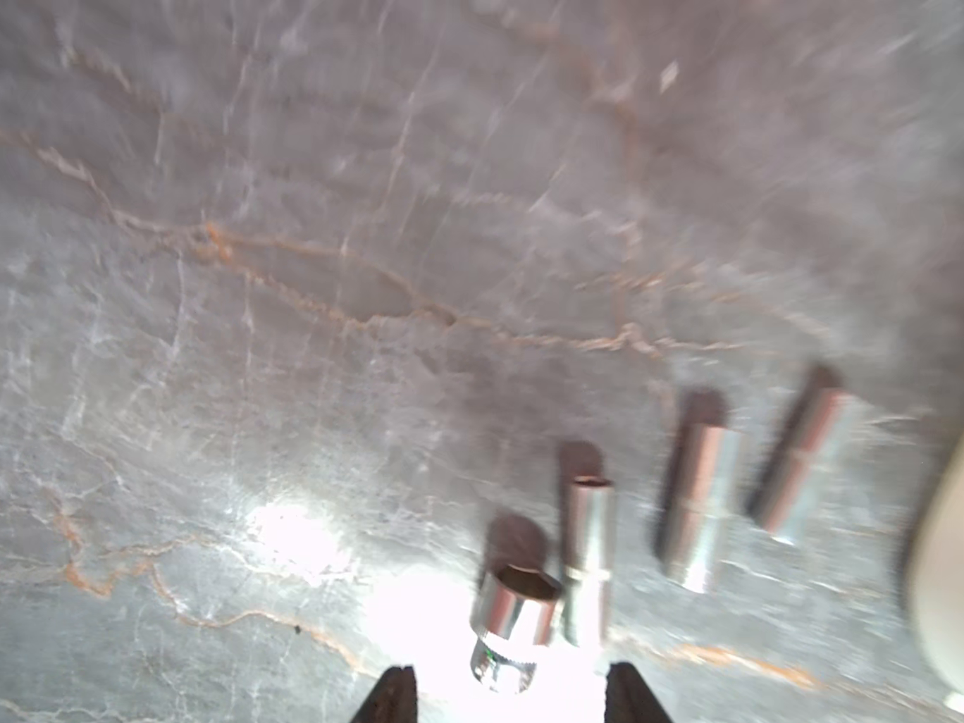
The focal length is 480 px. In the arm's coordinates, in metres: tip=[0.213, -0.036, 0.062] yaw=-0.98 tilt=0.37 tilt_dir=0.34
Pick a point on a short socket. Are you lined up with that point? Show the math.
Short socket: pixel (514, 630)
Where the gripper would land: (493, 577)
Offset right in the picture: about 0.005 m
Offset up in the picture: about -0.011 m
Picture right, in the arm's axes = (cos(yaw), sin(yaw)) = (cos(-0.98), sin(-0.98)) = (0.557, -0.830)
Picture up, in the arm's axes = (-sin(yaw), cos(yaw)) = (0.830, 0.557)
Move = offset right * picture right + offset up * picture up = 0.005 * (0.557, -0.830) + (-0.011) * (0.830, 0.557) = (-0.006, -0.010) m
Target = tip + move = (0.213, -0.036) + (-0.006, -0.010) = (0.207, -0.046) m
Distance to move = sqrt((-0.006)^2 + (-0.010)^2) = 0.012 m
Lined up (within 0.02 m)? 0.012 < 0.02, so yes
